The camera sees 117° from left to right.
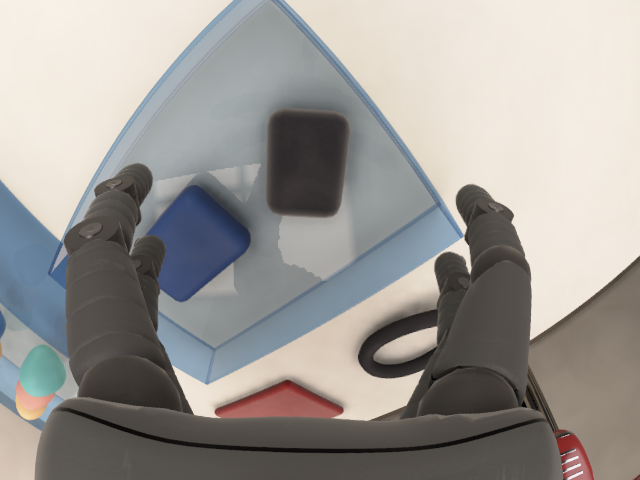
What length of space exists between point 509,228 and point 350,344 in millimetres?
240

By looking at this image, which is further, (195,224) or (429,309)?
(429,309)

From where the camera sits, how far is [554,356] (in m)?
1.539

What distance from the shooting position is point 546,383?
1469 millimetres

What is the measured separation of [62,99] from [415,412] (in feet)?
0.898

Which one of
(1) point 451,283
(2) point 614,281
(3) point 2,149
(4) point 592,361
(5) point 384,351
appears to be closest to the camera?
(1) point 451,283

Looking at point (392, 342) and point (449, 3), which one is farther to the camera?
point (392, 342)

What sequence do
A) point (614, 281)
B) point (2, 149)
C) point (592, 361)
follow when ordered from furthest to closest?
point (614, 281)
point (592, 361)
point (2, 149)

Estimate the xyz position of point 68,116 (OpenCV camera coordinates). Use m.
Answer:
(-0.184, -0.090, 0.165)

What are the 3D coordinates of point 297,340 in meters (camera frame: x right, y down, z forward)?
(-0.022, 0.099, 0.297)

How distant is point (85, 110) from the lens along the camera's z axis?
0.543 ft

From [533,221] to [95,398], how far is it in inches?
11.59

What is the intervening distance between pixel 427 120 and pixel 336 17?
0.281 ft

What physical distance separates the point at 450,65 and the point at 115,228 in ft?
0.638

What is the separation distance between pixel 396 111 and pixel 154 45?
0.518 ft

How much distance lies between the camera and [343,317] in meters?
0.280

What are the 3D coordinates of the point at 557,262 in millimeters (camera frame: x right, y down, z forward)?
(242, 23, 256)

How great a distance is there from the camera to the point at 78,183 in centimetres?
19.5

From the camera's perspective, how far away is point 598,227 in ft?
0.768

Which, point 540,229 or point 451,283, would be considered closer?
point 451,283

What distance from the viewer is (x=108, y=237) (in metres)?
0.068

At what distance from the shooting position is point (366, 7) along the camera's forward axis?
5.69 inches

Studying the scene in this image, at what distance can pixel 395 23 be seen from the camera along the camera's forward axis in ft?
0.491
